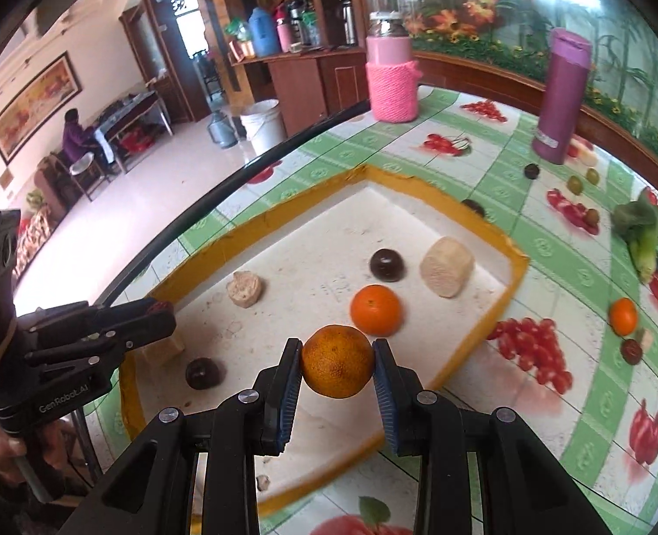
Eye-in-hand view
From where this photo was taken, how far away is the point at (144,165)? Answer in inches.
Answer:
approximately 96.2 inches
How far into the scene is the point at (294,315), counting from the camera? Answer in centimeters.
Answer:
approximately 20.6 centimeters
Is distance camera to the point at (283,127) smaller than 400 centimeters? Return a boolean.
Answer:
true
